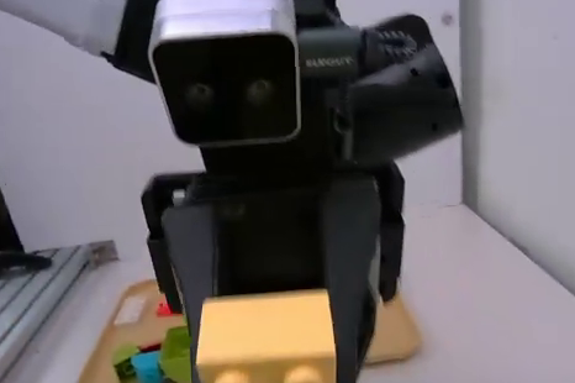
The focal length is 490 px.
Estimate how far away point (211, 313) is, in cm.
11.8
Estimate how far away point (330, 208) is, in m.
0.163
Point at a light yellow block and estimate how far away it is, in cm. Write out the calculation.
Pixel: (265, 352)
Edges: (198, 370), (334, 360)
Size in pixels = √((334 − 198)² + (370 − 360)²) = 136 px
Actual size ≈ 3.1 cm
Distance = focal length × actual size ÷ size in pixels = 490 × 3.1 ÷ 136 = 11.2 cm
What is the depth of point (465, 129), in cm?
85.6
